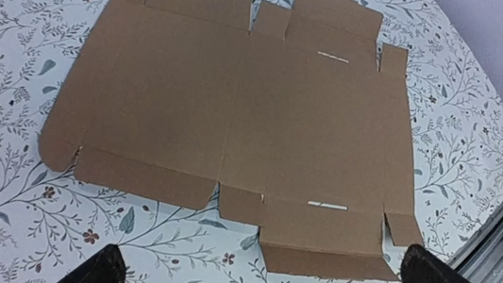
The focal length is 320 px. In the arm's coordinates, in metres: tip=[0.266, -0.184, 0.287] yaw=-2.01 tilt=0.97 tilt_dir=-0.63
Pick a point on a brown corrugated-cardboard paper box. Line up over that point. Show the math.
Brown corrugated-cardboard paper box: pixel (180, 102)
Where the gripper would land: (193, 265)
Error right in the image ≈ -0.034 m
Error up in the image ≈ 0.209 m
Image right, in the arm's axes = (cos(yaw), sin(yaw)) = (cos(-2.01), sin(-2.01)) = (-0.425, -0.905)
Image up, in the arm's axes = (-sin(yaw), cos(yaw)) = (0.905, -0.425)
Move = error right × image right + error up × image up = -0.034 × (-0.425, -0.905) + 0.209 × (0.905, -0.425) = (0.204, -0.058) m
Goal = tip + move = (0.266, -0.184) + (0.204, -0.058) = (0.470, -0.242) m
Length of the move = √(0.204² + (-0.058)²) = 0.212 m
Lined up before moving (within 0.02 m)? 0.212 ≥ 0.02, so no
